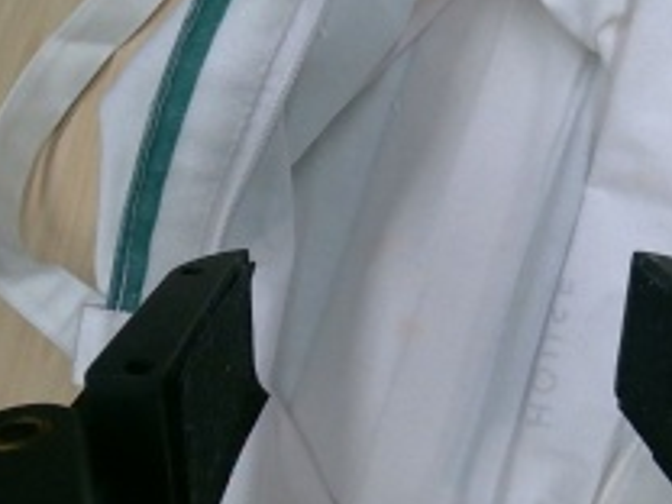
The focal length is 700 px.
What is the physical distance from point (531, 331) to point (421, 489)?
0.076 m

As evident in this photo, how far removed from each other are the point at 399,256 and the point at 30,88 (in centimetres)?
18.3

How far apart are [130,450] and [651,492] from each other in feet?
0.606

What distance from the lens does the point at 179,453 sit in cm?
7.9

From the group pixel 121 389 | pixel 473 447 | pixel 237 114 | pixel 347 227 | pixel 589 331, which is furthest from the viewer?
pixel 347 227

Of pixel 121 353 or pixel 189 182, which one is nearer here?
pixel 121 353

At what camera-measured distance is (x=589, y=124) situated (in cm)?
24.8

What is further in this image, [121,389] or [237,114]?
[237,114]

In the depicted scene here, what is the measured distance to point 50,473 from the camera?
0.220ft

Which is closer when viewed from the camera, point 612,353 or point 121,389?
point 121,389

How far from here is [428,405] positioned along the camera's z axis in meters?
0.266

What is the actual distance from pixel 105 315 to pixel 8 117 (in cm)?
15.6

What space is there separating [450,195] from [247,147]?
0.301 feet

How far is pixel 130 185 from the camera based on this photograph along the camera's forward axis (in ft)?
0.694

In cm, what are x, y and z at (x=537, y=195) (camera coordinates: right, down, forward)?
(7.6, -2.1, 26.1)

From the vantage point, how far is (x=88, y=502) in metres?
0.064

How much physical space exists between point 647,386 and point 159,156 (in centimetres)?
15.5

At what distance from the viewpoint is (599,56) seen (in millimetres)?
248

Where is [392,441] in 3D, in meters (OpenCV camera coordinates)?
(0.022, 0.074, 0.269)

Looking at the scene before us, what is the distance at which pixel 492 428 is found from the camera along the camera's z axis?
0.811 feet

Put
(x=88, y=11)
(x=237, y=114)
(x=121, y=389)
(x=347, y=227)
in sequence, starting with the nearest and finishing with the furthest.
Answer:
(x=121, y=389), (x=237, y=114), (x=347, y=227), (x=88, y=11)

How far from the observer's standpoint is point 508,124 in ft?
0.880

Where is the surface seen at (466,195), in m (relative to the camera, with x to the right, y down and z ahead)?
(0.051, -0.022, 0.271)
